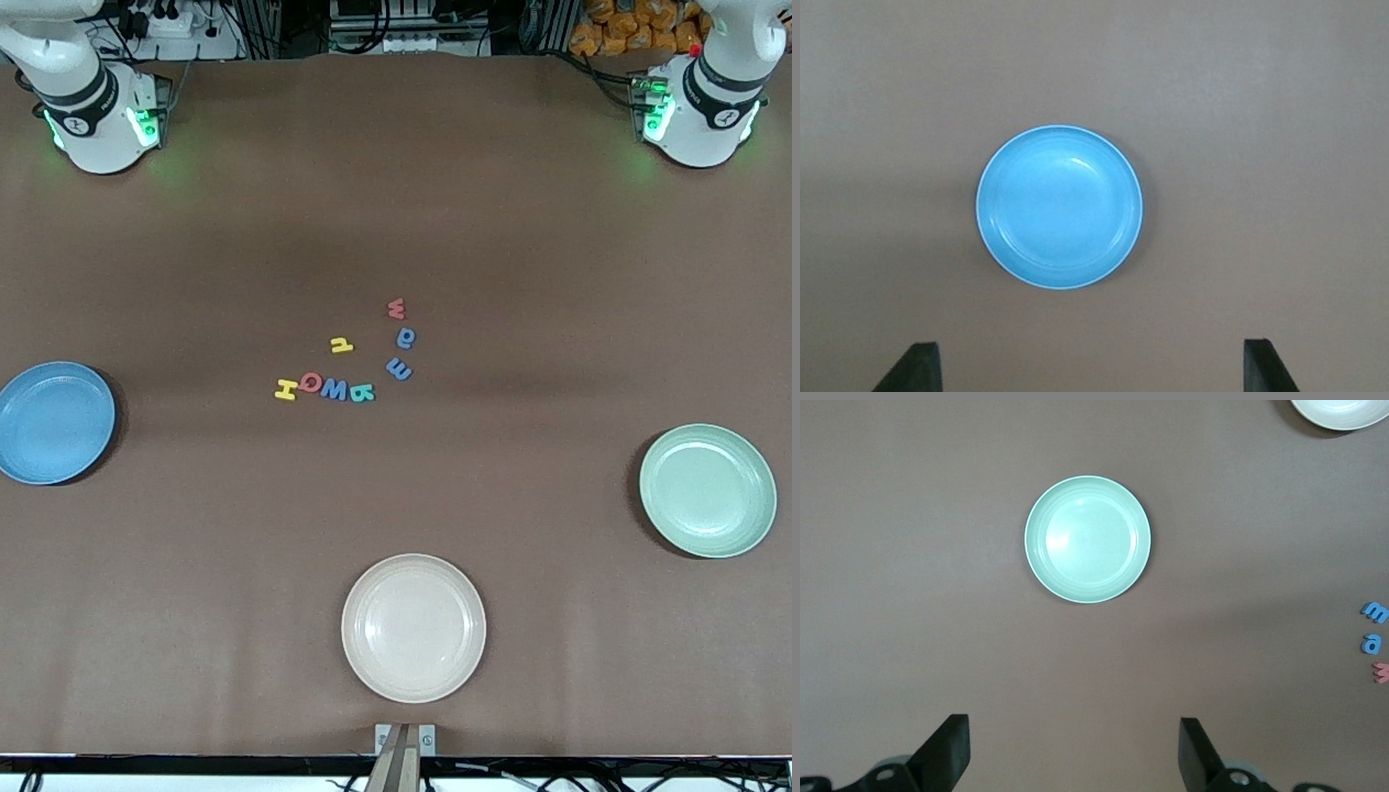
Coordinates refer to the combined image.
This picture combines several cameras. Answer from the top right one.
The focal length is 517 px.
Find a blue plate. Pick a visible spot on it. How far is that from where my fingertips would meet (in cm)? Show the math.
Where the fingertips would meet: at (1093, 347), depth ≈ 16.4 cm
Blue plate: at (1057, 208), depth ≈ 63.1 cm
Forward = object depth − fingertip depth = 63.1 − 16.4 = 46.7 cm
Right of the fingertips ≈ -7.5 cm
Down from the fingertips ≈ -0.1 cm
Total distance = √(forward² + right² + down²) = √(46.7² + (-7.5)² + (-0.1)²) = 47.3 cm
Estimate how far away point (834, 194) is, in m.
0.63
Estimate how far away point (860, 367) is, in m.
0.65
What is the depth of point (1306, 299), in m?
0.65
